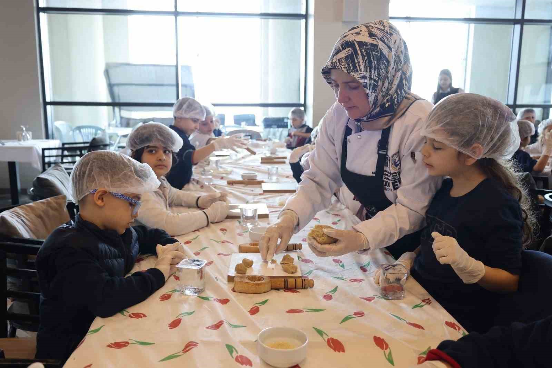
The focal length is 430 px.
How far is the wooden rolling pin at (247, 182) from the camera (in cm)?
293.4
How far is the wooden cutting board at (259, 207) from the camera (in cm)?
208.0
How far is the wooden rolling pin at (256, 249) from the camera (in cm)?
155.0
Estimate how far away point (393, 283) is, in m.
1.24
